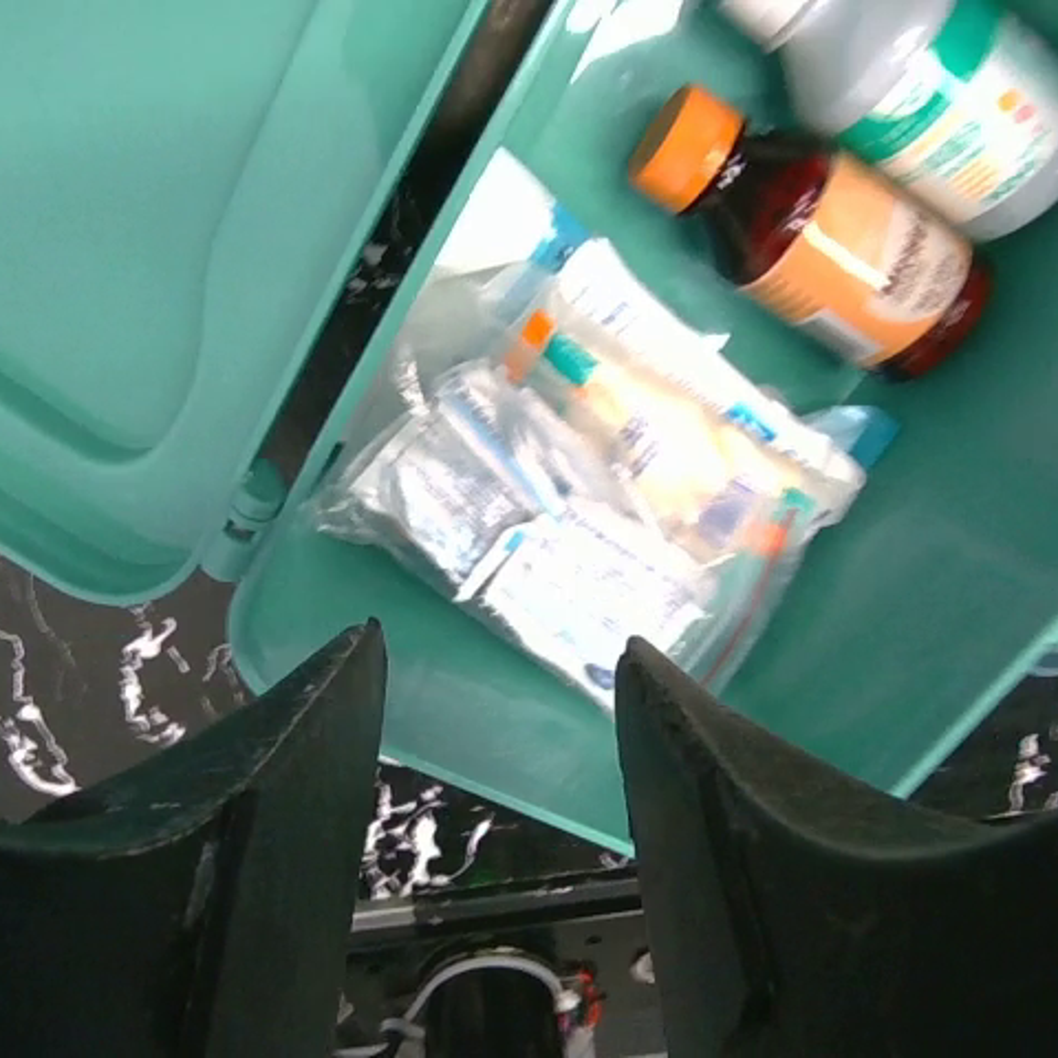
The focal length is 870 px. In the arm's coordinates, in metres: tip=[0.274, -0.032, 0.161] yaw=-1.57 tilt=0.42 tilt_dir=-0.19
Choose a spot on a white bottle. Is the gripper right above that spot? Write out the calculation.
White bottle: pixel (946, 93)
Spot straight below the gripper: (475, 468)
Offset right in the picture ≈ 0.115 m
Offset up in the picture ≈ 0.087 m
Picture right, in the arm's axes = (cos(yaw), sin(yaw)) = (cos(-1.57), sin(-1.57)) = (0.001, -1.000)
Picture up, in the arm's axes = (-sin(yaw), cos(yaw)) = (1.000, 0.001)
Move = offset right × picture right + offset up × picture up = 0.115 × (0.001, -1.000) + 0.087 × (1.000, 0.001) = (0.087, -0.115) m
Target = tip + move = (0.274, -0.032) + (0.087, -0.115) = (0.361, -0.147) m
Length of the move = √(0.087² + (-0.115)²) = 0.144 m
Lined up (within 0.02 m)? 0.144 ≥ 0.02, so no
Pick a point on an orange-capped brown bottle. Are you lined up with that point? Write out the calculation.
Orange-capped brown bottle: pixel (858, 265)
Spot straight below the gripper: (475, 468)
Offset right in the picture ≈ 0.101 m
Offset up in the picture ≈ 0.046 m
Picture right, in the arm's axes = (cos(yaw), sin(yaw)) = (cos(-1.57), sin(-1.57)) = (0.001, -1.000)
Picture up, in the arm's axes = (-sin(yaw), cos(yaw)) = (1.000, 0.001)
Move = offset right × picture right + offset up × picture up = 0.101 × (0.001, -1.000) + 0.046 × (1.000, 0.001) = (0.046, -0.101) m
Target = tip + move = (0.274, -0.032) + (0.046, -0.101) = (0.320, -0.133) m
Length of the move = √(0.046² + (-0.101)²) = 0.111 m
Lined up (within 0.02 m)? 0.111 ≥ 0.02, so no
